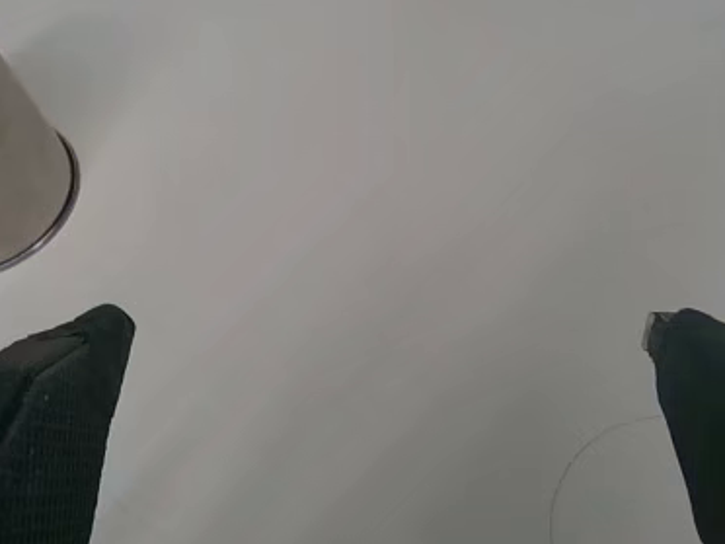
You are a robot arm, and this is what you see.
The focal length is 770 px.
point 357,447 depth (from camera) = 194 millimetres
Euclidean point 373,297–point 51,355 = 140 millimetres
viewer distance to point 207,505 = 187 millimetres
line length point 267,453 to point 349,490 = 23 millimetres
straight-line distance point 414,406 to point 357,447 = 18 millimetres
